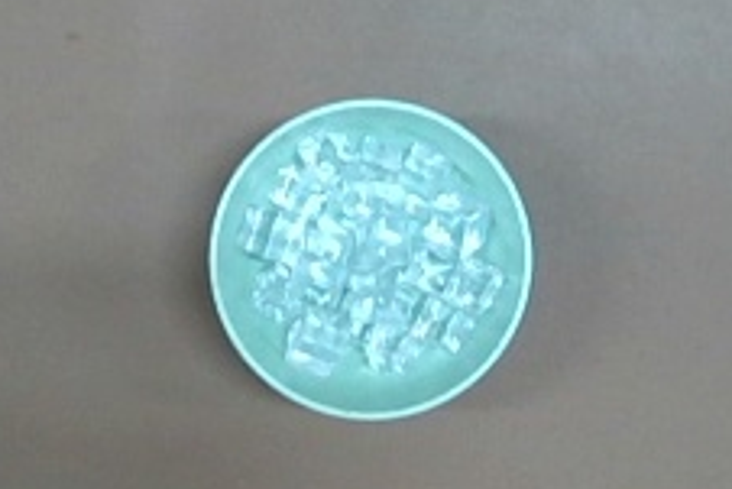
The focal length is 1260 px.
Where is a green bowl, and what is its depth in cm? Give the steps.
Pixel: (370, 257)
Opposite edges: (208, 260), (532, 260)
Apparent size = 532 − 208 = 324 px
Actual size ≈ 13.8 cm
Distance = focal length × actual size / apparent size = 1260 × 13.8 / 324 = 53.7 cm
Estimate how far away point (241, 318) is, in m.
0.545
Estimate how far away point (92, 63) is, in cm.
56.8
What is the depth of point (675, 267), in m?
0.575
